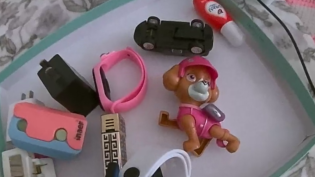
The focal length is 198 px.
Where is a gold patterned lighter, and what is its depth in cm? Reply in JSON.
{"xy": [113, 140], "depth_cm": 15.3}
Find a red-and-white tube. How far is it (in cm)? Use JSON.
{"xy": [216, 17], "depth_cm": 16.9}
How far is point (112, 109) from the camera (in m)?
0.164
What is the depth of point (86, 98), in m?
0.168
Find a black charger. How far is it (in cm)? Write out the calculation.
Position in the image: (66, 85)
Edges: (56, 100), (79, 73)
Apparent size = sqrt((79 - 56)^2 + (100 - 73)^2) = 35 px
Real size ≈ 2.7 cm
Depth = focal length * real size / apparent size = 198 * 2.7 / 35 = 15.3 cm
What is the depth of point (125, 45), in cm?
20.2
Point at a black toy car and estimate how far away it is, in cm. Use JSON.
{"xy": [174, 37], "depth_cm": 16.5}
